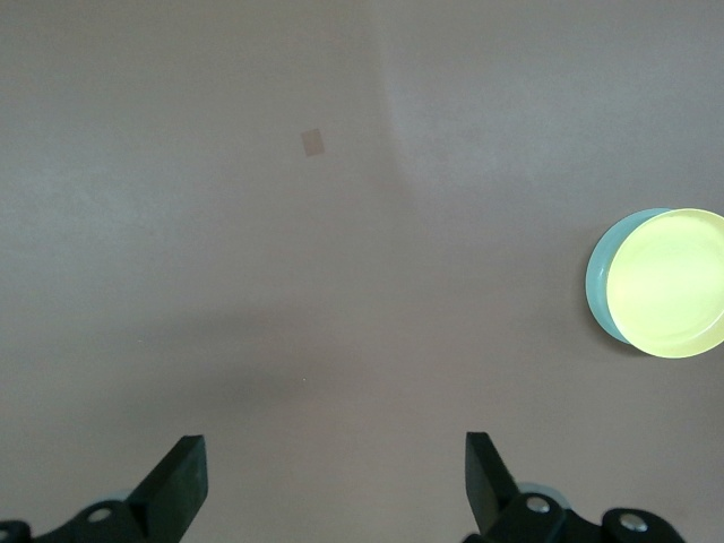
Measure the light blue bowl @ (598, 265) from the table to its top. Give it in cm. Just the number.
2.8
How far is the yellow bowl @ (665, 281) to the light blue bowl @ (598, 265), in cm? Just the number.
8.4
